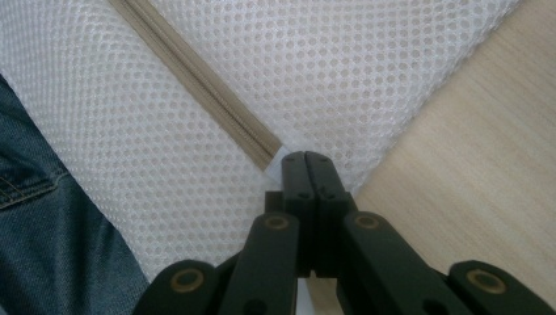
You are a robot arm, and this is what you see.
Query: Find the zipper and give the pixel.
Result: [197, 79]
